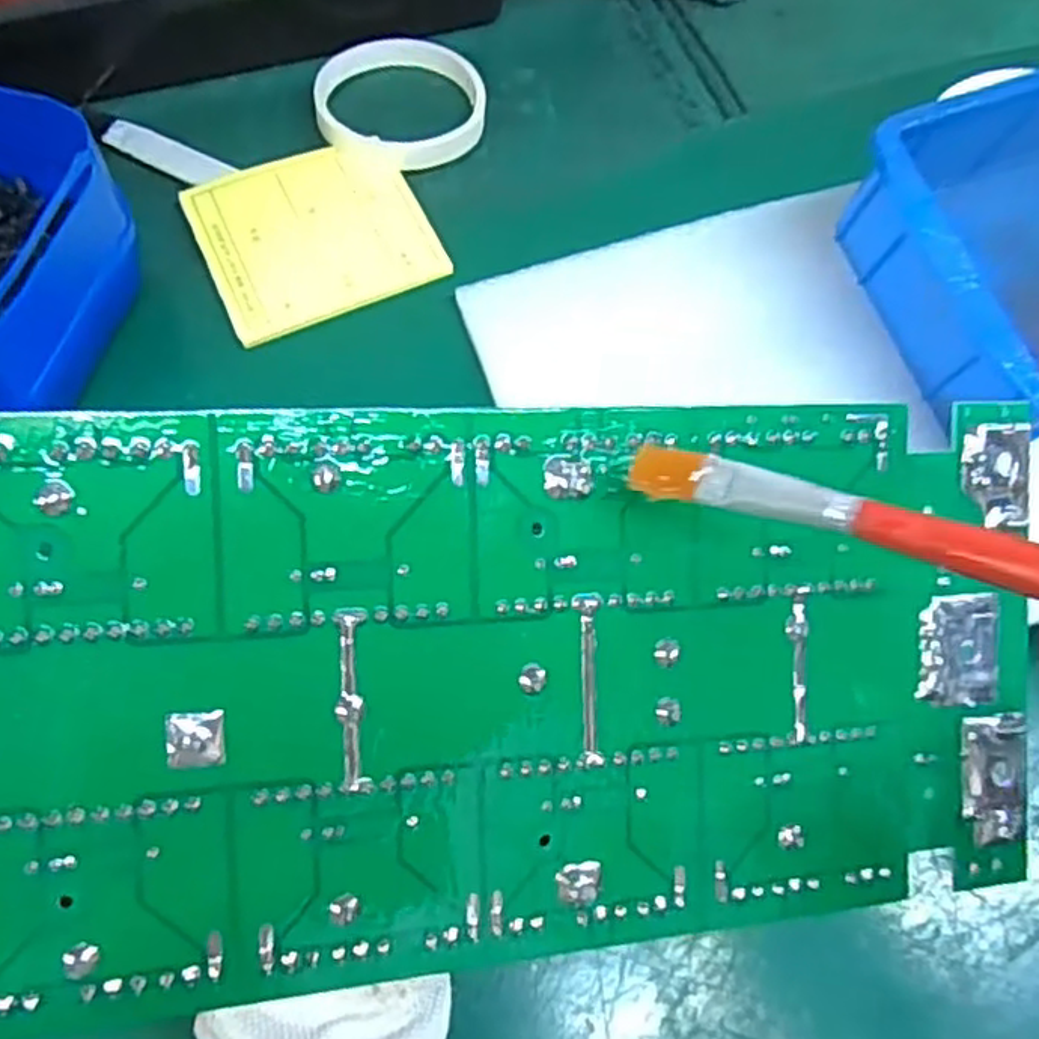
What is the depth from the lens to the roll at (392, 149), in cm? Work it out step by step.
Edges: (313, 104), (487, 104)
Physical span across the view ≈ 9.0 cm
Span in pixels = 487 - 313 = 174 px
Focal length ≈ 890 px
Depth = focal length * physical span / span in pixels = 890 * 9.0 / 174 = 46.0 cm
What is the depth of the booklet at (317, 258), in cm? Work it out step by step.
Edges: (209, 274), (417, 199)
Physical span across the view ≈ 10.6 cm
Span in pixels = sqrt((417 - 209)^2 + (274 - 199)^2) = 221 px
Depth = focal length * physical span / span in pixels = 890 * 10.6 / 221 = 42.7 cm
